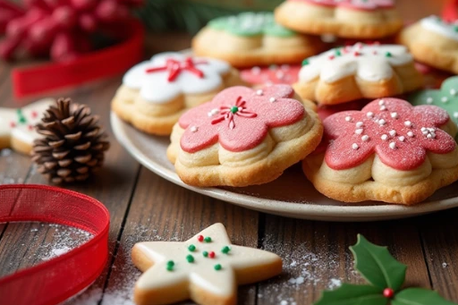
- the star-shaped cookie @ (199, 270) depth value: 50.0 cm
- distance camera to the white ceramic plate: 54.3 cm
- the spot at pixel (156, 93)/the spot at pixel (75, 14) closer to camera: the spot at pixel (156, 93)
